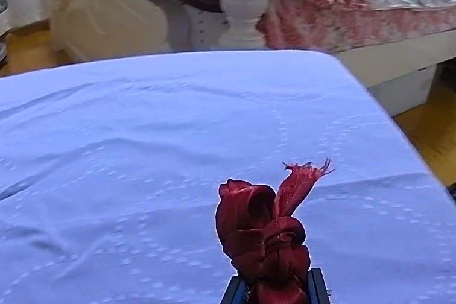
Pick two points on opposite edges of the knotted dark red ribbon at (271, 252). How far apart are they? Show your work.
Real span ≈ 2.7 cm
Endpoints: (223, 246), (309, 257)
Span in pixels = √((309 - 223)² + (257 - 246)²) = 87 px
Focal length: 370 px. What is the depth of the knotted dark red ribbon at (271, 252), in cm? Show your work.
Distance from the camera = focal length × real span / span in pixels = 370 × 2.7 / 87 = 11.5 cm
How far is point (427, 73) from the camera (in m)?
1.523
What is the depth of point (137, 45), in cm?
103.3
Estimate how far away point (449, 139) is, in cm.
146.6
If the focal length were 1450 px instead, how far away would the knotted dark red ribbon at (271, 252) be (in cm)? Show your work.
Distance from the camera = focal length × real span / span in pixels = 1450 × 2.7 / 87 = 45.0 cm
